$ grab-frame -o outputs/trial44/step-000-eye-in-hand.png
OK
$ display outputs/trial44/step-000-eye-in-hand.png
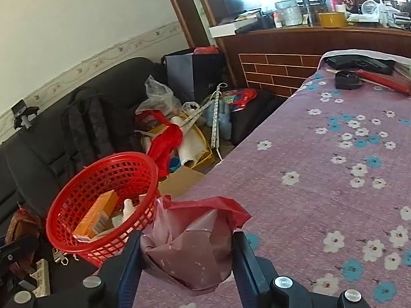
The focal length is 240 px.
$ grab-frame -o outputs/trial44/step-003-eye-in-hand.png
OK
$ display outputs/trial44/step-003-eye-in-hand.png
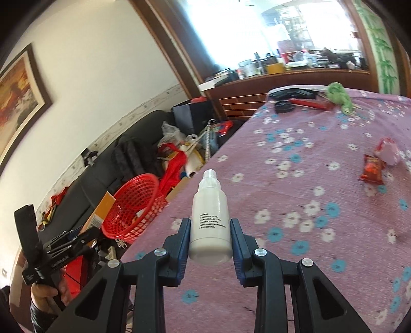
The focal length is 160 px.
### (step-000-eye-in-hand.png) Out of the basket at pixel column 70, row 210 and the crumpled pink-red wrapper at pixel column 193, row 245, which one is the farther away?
The basket, it's more distant.

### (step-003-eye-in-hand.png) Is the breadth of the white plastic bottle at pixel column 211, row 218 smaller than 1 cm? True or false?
false

